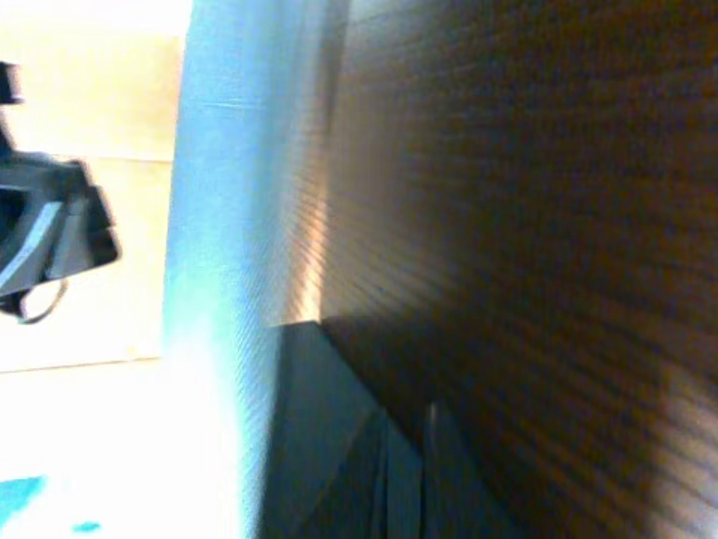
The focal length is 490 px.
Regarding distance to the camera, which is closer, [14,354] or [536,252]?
[536,252]

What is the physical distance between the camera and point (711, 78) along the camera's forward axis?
70 millimetres

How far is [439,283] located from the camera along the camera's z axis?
14.8 centimetres

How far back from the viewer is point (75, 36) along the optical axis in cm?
80.7

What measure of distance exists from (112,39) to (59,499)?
0.864 meters

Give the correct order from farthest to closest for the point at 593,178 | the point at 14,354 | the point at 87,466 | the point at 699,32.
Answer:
the point at 87,466 > the point at 14,354 > the point at 593,178 > the point at 699,32

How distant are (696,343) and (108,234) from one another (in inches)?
11.41

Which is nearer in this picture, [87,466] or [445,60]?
[445,60]

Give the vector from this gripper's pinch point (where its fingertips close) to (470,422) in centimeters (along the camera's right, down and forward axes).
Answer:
(2.8, 1.0, 4.5)

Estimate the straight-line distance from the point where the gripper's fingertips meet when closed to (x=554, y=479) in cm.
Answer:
4.7

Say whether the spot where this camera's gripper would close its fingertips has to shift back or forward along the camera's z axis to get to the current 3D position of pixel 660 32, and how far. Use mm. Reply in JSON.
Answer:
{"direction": "back", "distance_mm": 19}

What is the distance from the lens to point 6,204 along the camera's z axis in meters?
0.229

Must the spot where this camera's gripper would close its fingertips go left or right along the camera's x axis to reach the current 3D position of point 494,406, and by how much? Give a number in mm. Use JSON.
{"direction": "right", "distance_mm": 32}

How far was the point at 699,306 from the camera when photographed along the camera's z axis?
7.6 cm

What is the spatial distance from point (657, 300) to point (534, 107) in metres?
0.048

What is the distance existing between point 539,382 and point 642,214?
4.7cm

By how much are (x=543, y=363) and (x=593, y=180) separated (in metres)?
0.043

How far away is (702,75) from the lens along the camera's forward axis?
2.80 inches

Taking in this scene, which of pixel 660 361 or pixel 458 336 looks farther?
pixel 458 336

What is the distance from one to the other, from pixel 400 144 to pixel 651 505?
12.0 centimetres

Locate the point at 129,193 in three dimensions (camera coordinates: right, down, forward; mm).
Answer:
(-407, -134, 879)

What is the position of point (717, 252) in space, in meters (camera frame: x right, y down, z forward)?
(0.055, -0.003, 0.072)

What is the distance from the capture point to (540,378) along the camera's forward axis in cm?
11.2

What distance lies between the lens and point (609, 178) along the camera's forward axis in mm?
89

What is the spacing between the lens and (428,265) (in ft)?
0.500

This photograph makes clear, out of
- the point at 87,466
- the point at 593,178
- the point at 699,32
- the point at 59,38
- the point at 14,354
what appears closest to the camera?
the point at 699,32

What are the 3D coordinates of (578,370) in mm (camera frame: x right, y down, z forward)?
(47, 22, 101)
